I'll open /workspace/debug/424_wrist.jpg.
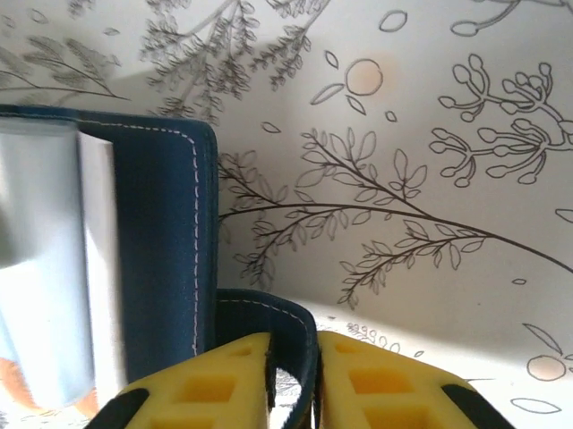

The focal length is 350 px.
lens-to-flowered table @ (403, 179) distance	9.0 centimeters
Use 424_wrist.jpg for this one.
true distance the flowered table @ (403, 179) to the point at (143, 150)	6.5 centimeters
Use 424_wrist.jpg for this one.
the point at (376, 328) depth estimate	10.3 centimeters
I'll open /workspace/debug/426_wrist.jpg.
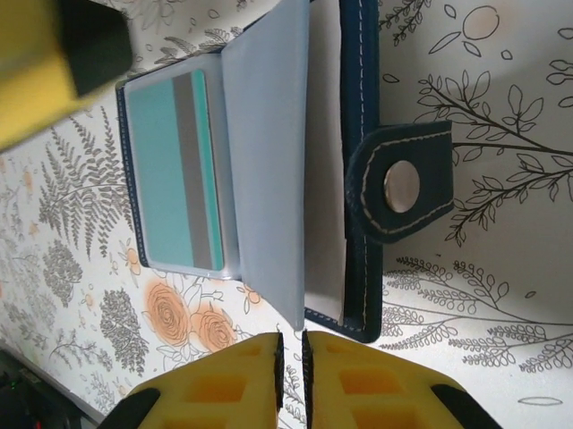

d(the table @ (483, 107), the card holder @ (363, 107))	3.9 centimeters
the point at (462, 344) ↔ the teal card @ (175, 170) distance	13.6 centimeters
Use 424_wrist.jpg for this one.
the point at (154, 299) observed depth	9.4 centimeters
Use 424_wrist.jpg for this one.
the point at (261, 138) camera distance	9.9 centimeters
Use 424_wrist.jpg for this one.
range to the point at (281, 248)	10.7 centimeters
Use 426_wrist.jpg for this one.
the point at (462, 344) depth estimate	11.3 centimeters
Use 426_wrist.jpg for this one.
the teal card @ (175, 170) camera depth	16.2 centimeters
